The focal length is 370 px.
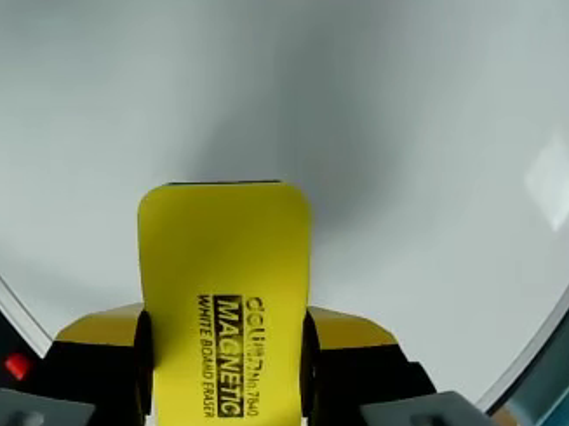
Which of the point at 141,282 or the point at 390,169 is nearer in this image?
the point at 141,282

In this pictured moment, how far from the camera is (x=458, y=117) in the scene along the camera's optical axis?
0.621ft

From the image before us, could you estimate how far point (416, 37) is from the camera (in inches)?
7.20

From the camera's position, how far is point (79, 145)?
0.554 feet

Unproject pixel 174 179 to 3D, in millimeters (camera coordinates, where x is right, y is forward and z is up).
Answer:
(-54, 176, 16)

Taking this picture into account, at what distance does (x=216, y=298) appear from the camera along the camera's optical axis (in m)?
0.095

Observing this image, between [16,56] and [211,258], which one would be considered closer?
[211,258]

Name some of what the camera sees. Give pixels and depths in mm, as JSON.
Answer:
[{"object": "yellow eraser", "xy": [221, 303], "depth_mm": 95}]

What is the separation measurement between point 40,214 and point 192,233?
0.133m

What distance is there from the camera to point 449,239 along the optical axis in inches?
7.66

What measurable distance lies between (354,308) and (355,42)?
0.142 metres

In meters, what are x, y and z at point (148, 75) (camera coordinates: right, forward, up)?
(-0.069, 0.170, 0.070)

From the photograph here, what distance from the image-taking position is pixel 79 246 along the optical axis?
173 millimetres

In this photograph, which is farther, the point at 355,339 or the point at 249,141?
the point at 249,141

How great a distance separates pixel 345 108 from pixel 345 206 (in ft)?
0.163

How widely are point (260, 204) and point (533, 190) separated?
0.656 ft

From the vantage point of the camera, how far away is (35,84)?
162mm

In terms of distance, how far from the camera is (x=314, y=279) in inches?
7.39
